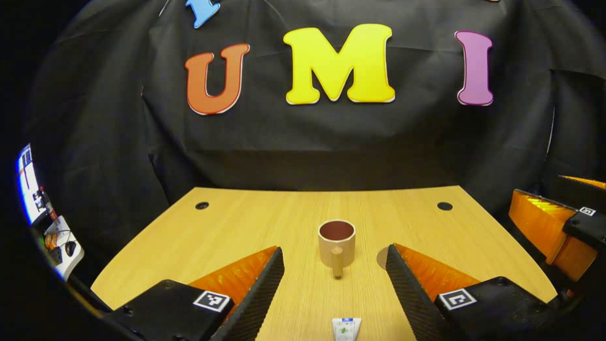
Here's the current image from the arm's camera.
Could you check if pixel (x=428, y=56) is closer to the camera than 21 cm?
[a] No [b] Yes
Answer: [a]
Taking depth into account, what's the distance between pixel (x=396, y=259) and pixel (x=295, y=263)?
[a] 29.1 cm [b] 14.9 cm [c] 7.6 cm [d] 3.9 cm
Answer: [a]
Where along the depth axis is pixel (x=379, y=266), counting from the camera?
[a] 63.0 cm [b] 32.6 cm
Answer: [b]
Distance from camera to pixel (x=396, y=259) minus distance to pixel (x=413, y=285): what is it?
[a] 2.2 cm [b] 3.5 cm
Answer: [b]
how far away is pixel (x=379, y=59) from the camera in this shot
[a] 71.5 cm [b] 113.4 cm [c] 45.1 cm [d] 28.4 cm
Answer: [c]
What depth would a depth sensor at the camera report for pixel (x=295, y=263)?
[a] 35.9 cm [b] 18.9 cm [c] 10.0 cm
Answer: [a]
